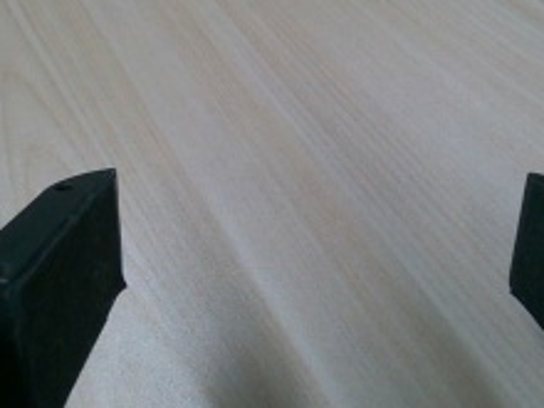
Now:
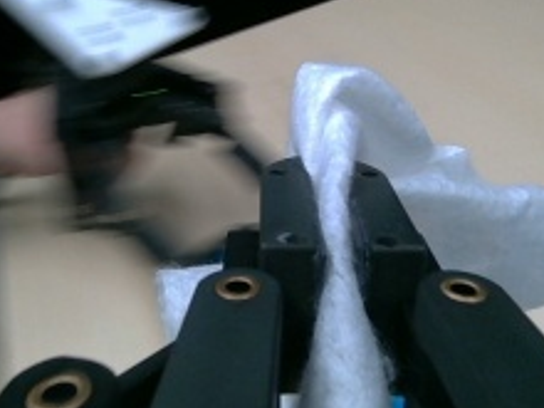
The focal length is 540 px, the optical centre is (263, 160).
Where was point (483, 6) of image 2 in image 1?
out of view
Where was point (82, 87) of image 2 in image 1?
out of view
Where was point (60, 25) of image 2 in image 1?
out of view
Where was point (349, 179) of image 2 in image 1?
moved
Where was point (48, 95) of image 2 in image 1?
out of view
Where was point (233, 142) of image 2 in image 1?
out of view
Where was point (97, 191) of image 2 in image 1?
out of view
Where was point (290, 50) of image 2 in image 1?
out of view
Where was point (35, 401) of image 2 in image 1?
on the gripper
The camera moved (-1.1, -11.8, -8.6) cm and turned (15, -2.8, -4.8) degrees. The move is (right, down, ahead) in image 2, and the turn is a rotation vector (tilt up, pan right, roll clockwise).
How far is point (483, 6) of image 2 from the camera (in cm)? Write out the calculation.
In image 1: out of view, so can't triangulate
Depth ≈ 55.8 cm
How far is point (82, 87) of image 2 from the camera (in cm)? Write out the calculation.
In image 1: out of view, so can't triangulate
Depth ≈ 28.1 cm
